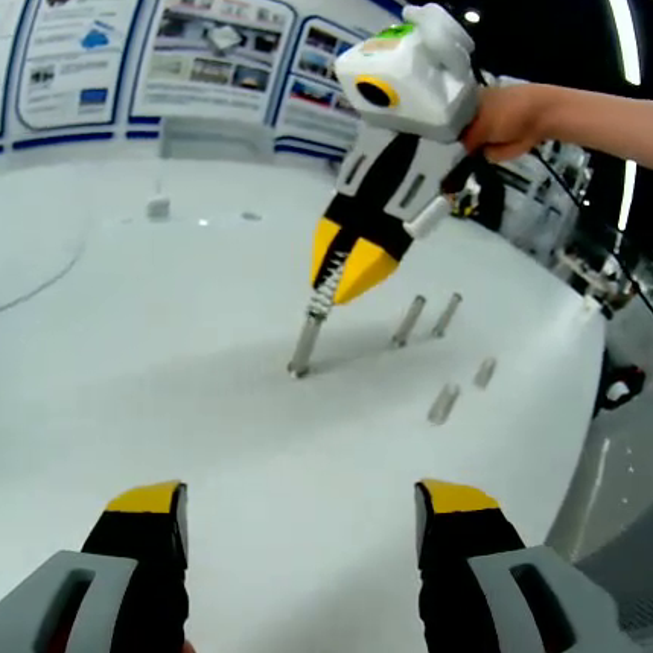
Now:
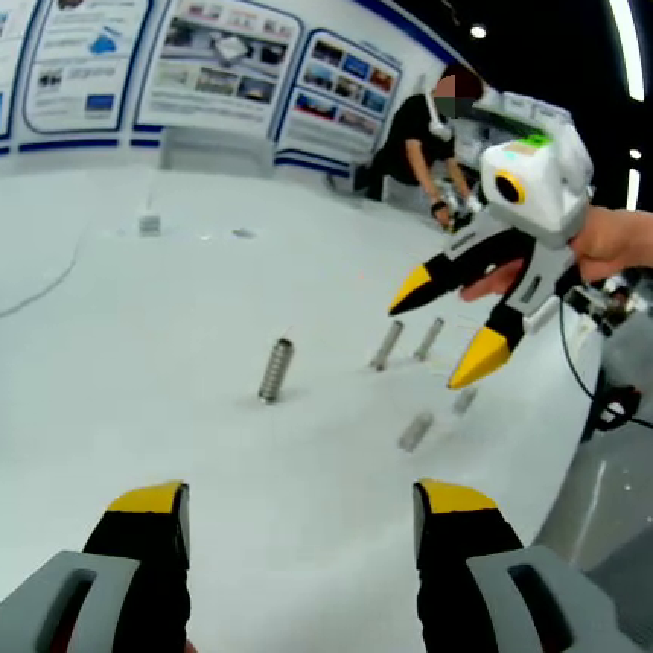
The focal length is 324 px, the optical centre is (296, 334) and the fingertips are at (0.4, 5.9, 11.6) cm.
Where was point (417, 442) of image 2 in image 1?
[446, 413]
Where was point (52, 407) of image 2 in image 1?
[62, 398]
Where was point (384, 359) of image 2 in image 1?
[406, 335]
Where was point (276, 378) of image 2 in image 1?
[305, 351]
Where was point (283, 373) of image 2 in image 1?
[312, 346]
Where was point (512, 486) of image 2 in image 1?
[530, 460]
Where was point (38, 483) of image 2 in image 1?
[46, 481]
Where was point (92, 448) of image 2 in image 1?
[104, 439]
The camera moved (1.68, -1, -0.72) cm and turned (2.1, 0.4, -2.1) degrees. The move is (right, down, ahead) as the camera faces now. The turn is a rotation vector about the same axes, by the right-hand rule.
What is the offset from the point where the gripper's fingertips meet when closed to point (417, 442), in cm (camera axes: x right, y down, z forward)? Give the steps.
In image 1: (446, 413)
Lens distortion: too large to triangulate
Depth ≈ 25.3 cm
Right of the camera ≈ 10.4 cm
Down from the camera ≈ 9.3 cm
From the fingertips = (right, down, depth) - fingertips = (10.4, 9.3, 25.3) - (0.4, 5.9, 11.6) = (10.0, 3.4, 13.7) cm
Would closing now pinch that exact spot? no
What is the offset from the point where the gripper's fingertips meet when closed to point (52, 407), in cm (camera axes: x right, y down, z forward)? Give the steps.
In image 1: (62, 398)
Lens distortion: too large to triangulate
Depth ≈ 18.2 cm
Right of the camera ≈ -17.7 cm
Down from the camera ≈ 5.3 cm
From the fingertips = (right, down, depth) - fingertips = (-17.7, 5.3, 18.2) - (0.4, 5.9, 11.6) = (-18.1, -0.6, 6.6) cm
Would closing now pinch that exact spot? no
